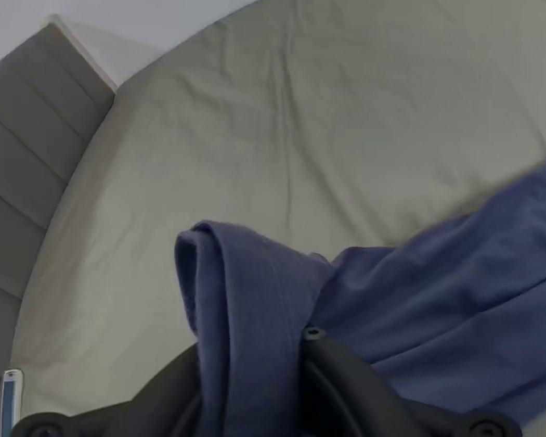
> How far away from the viewer does the surface at column 256, row 415 sit? Roughly is fine.
8 cm
> distance camera the surface at column 366, row 145
Roughly is fine.
27 cm
> From the camera, how far is the surface at column 196, row 370? Roughly is fine.
8 cm
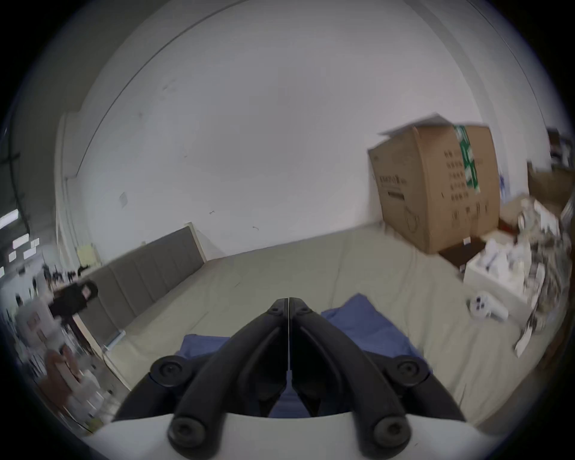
> How far away from the viewer does the surface at column 235, row 229 sit? Roughly is fine.
131 cm
> distance camera the surface at column 338, row 122
Roughly is fine.
95 cm
> From the camera, how far is the surface at column 244, row 181? Roughly is fine.
118 cm
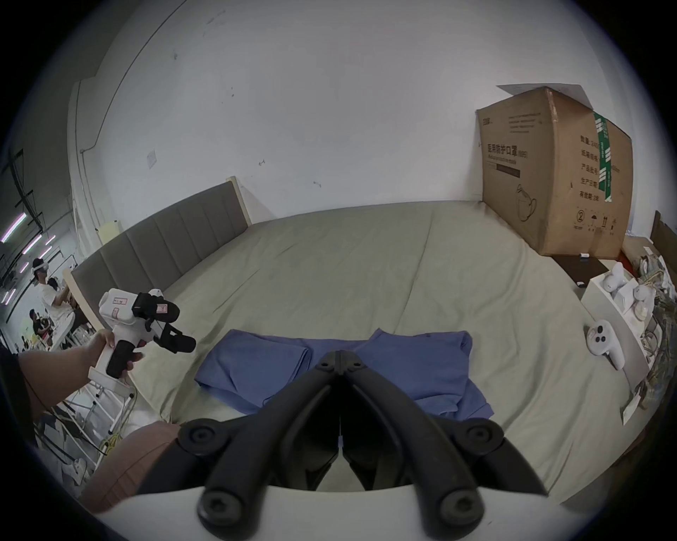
> How far away from the viewer does the surface at column 374, row 217 sit? Roughly is fine.
86 cm
> distance camera the surface at column 439, row 179
Roughly is fine.
89 cm
> From the camera, how far is the surface at column 267, row 260? Roughly is fine.
70 cm
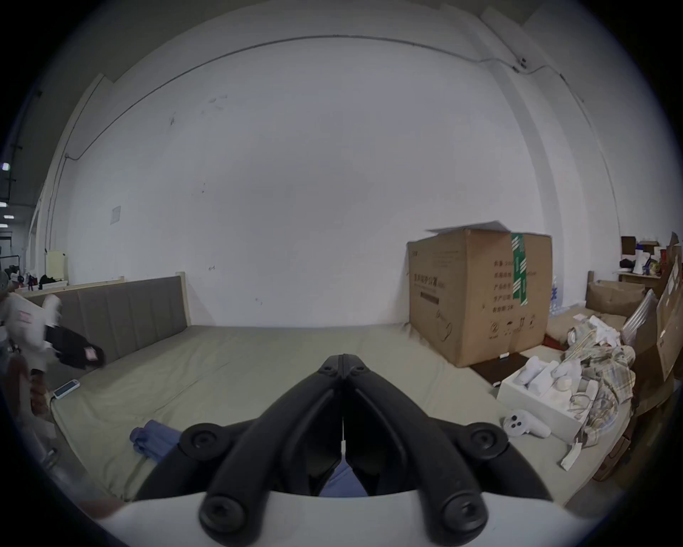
> How far away from the viewer does the surface at column 238, row 223 sit? Roughly is fine.
114 cm
> distance camera the surface at column 208, row 202
Roughly is fine.
113 cm
> From the camera, how far is the surface at column 381, row 128? Roughly is fine.
111 cm
